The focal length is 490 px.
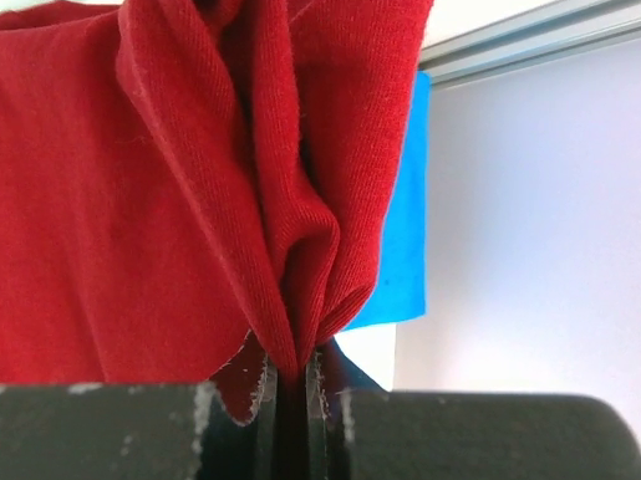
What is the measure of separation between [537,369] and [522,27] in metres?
0.25

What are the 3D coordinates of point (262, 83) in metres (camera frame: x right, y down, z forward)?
(-0.013, -0.035, 0.107)

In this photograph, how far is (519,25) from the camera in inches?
13.70

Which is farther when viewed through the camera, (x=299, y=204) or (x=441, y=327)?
(x=441, y=327)

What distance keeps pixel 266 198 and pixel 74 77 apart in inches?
4.66

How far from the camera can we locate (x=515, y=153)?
0.37 meters

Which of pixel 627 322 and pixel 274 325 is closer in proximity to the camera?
pixel 274 325

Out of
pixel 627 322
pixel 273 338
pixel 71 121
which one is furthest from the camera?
pixel 627 322

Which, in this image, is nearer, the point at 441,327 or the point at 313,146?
the point at 313,146

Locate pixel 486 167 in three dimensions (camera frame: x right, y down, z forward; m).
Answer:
(0.130, -0.058, 0.389)

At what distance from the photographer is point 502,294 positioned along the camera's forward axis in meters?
0.39

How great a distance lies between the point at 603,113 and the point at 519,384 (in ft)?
0.68

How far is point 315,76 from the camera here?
0.361 feet

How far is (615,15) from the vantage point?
306mm

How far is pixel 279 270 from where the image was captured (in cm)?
10.7

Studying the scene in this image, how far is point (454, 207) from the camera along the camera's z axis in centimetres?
41.4

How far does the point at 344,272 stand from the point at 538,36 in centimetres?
31.4

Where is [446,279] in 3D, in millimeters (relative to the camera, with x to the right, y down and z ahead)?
(108, 34, 425)

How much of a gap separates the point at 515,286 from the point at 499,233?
1.69 inches

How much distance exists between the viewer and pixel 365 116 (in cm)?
10.5

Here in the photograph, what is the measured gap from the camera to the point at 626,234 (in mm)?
317

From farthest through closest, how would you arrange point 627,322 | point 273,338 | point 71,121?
point 627,322
point 71,121
point 273,338

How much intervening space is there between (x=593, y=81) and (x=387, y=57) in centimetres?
28.5
